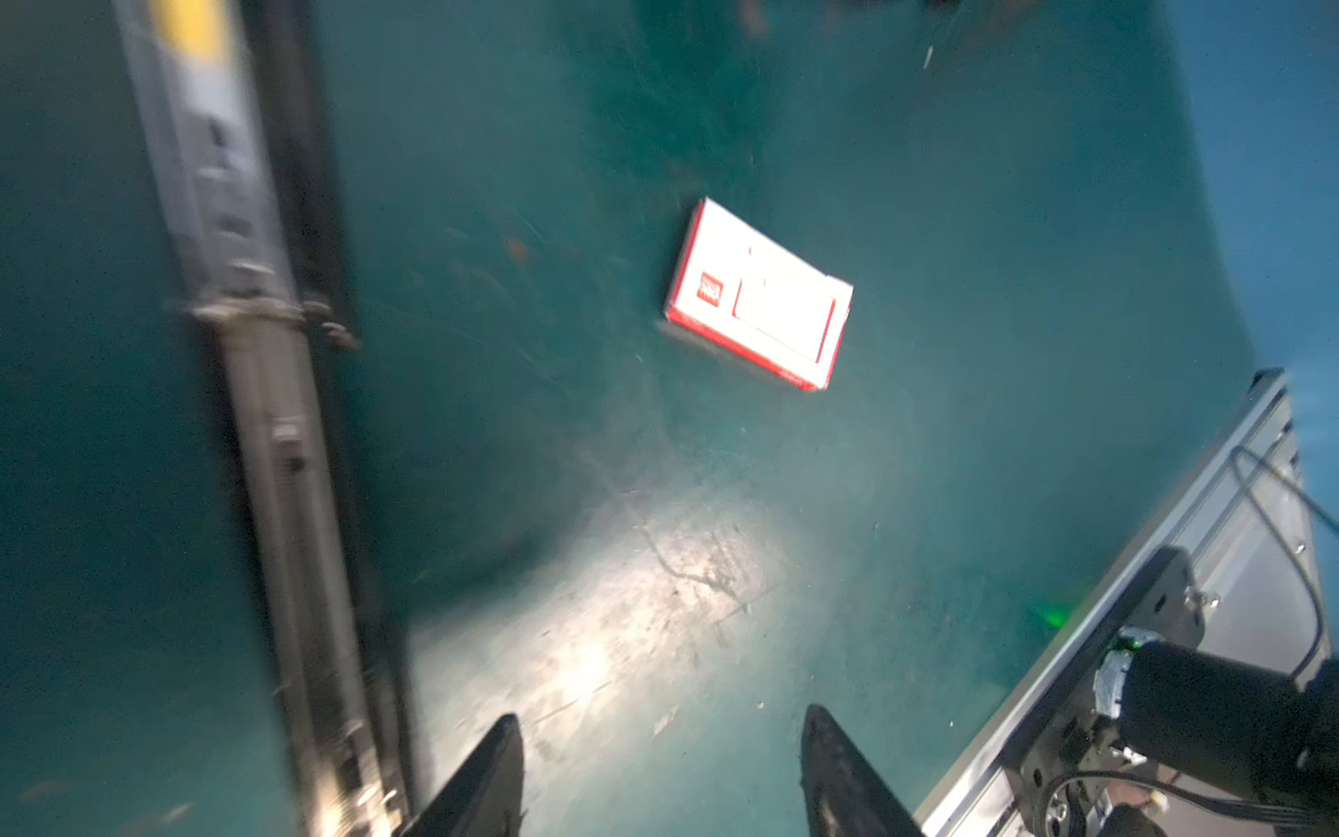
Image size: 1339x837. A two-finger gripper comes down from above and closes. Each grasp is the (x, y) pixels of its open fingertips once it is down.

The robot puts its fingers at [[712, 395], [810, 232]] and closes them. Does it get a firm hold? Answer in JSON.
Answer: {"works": true}

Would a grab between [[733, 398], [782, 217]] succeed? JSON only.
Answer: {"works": true}

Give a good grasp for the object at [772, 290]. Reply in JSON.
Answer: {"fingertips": [[734, 385], [779, 228]]}

